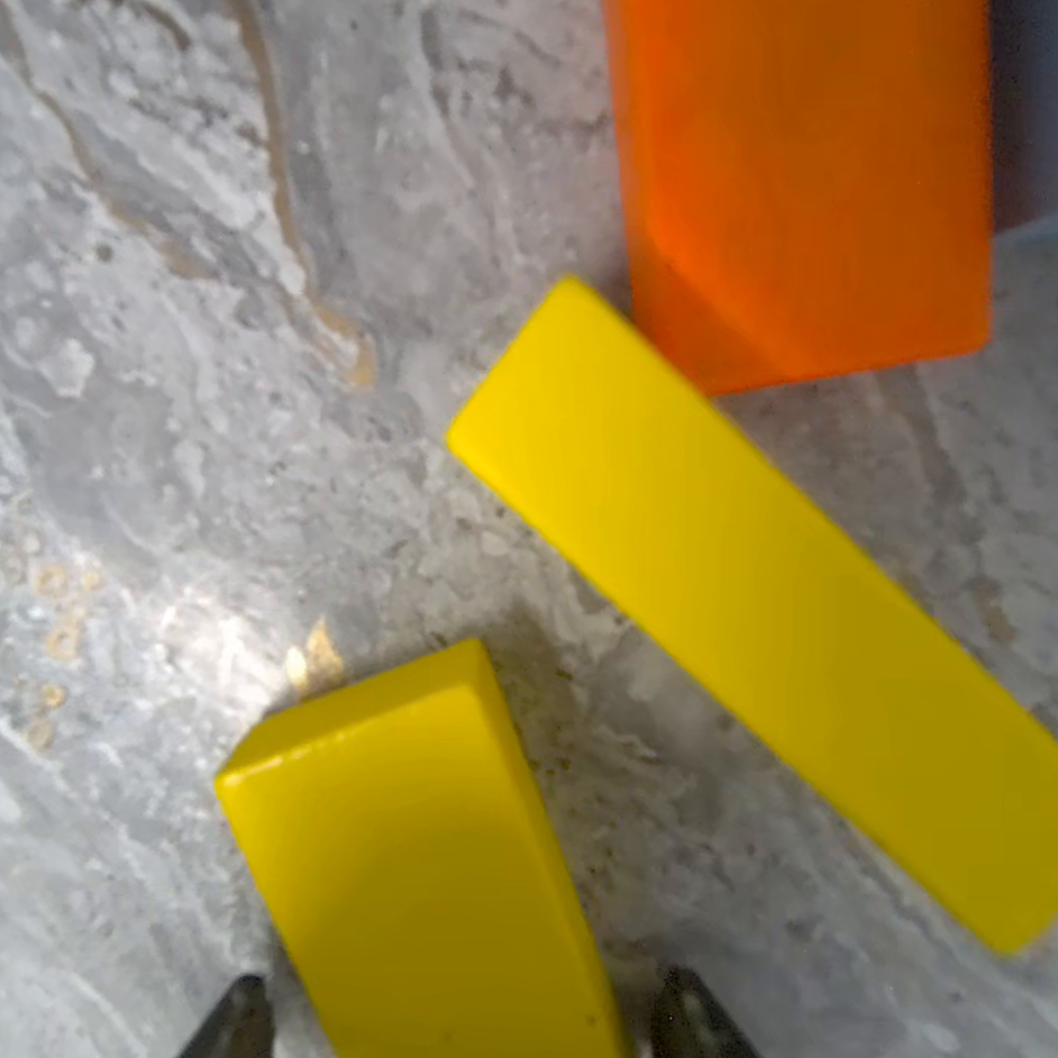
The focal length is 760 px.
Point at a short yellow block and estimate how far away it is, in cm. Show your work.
Pixel: (438, 922)
Opposite edges: (313, 1006), (581, 905)
Apparent span = √((581 − 313)² + (1006 − 905)²) = 286 px
Actual span ≈ 3.1 cm
Depth = focal length × actual span ÷ apparent span = 760 × 3.1 ÷ 286 = 8.2 cm
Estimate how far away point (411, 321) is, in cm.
8.2
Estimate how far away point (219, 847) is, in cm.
9.6
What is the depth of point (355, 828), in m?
0.078
